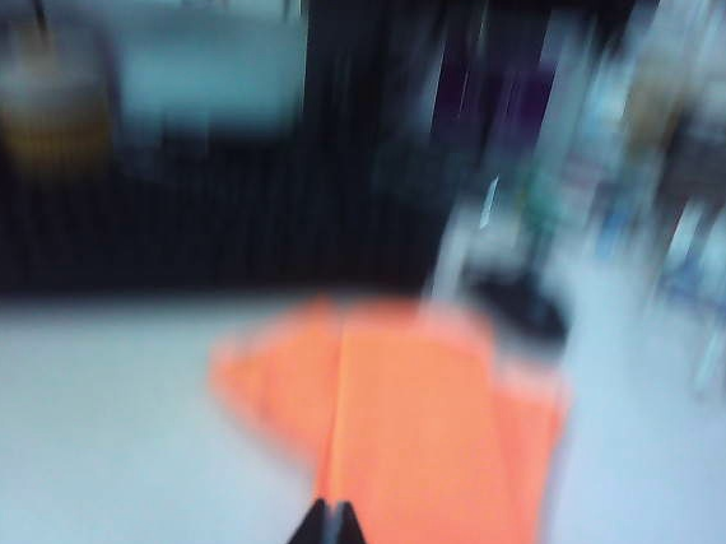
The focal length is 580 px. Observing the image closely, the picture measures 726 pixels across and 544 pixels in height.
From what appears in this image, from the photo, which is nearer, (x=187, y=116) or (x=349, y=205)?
(x=349, y=205)

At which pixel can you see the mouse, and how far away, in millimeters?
(519,306), 437 millimeters

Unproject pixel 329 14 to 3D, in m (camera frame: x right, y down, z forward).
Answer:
(-0.029, -0.223, 0.506)

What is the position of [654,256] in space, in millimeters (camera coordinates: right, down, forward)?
(307, -16, 600)

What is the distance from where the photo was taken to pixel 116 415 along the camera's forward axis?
34.5cm

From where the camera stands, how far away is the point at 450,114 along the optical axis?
23.38 inches

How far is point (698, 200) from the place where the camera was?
66.7 centimetres

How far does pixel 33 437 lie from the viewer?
327mm

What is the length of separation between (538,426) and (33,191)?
413mm

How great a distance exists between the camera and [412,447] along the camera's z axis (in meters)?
0.319

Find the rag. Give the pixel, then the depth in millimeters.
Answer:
[404,442], 321 millimeters

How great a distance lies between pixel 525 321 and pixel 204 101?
1.409 feet

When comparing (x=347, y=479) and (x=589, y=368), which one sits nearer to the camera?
(x=347, y=479)

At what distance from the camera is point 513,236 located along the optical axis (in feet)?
2.001

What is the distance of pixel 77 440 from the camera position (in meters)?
0.328

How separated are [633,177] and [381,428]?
1.575 ft

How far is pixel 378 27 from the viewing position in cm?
50.4

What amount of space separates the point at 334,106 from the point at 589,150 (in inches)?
13.68

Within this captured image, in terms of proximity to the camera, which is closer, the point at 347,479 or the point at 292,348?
the point at 347,479
